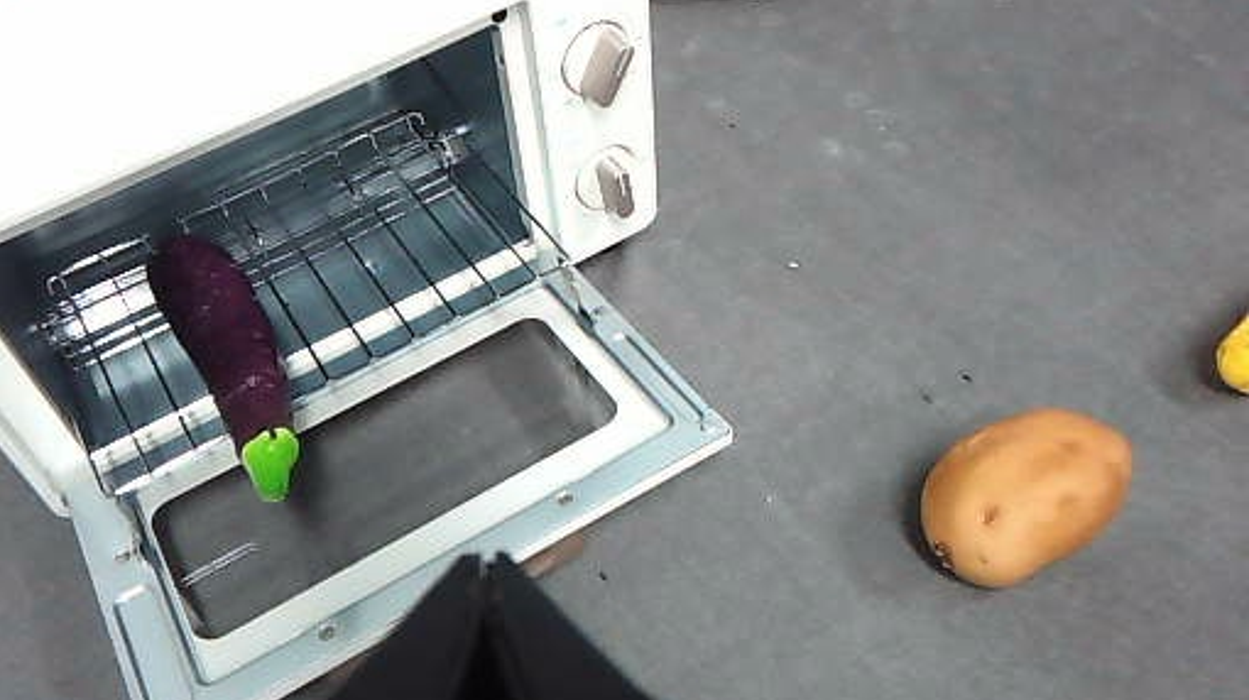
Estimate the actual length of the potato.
9.4 centimetres
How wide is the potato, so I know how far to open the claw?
6.2 centimetres
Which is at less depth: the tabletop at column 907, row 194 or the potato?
The potato
